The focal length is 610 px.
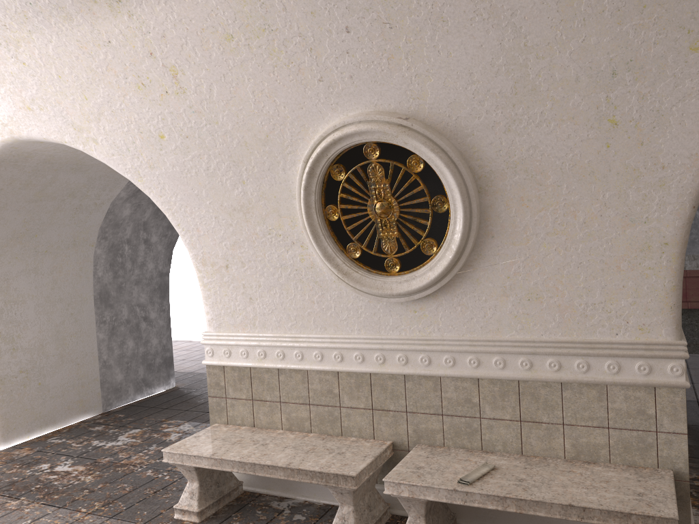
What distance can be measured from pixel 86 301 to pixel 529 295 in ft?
17.5

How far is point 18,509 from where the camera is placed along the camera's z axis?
181 inches

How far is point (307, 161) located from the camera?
3.90 meters

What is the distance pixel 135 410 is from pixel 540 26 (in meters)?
6.20

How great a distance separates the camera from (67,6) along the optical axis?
370 cm

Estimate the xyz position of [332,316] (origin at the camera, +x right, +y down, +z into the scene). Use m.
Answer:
(-0.12, 0.38, 4.26)

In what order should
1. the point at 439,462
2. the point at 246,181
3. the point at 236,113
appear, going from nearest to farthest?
the point at 439,462, the point at 236,113, the point at 246,181

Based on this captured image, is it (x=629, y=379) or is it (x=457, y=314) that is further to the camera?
(x=457, y=314)

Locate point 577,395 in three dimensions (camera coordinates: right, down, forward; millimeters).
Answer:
(1347, 790, 3582)

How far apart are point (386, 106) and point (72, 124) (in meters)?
2.47

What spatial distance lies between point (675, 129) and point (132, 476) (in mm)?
4746

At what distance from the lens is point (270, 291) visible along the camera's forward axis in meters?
4.45

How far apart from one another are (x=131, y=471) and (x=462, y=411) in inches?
120

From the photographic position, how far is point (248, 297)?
179 inches

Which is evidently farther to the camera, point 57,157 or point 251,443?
point 57,157

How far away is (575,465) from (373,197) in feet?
6.58

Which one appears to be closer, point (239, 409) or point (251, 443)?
point (251, 443)

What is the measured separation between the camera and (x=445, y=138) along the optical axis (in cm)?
352

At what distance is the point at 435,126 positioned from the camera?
3.52 meters

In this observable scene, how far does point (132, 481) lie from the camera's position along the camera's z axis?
16.4 ft

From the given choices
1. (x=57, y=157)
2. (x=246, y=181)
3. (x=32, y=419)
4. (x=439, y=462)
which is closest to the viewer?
(x=439, y=462)

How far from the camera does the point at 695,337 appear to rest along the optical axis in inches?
416

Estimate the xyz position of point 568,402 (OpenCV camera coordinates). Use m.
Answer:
(1.31, 0.84, 3.61)
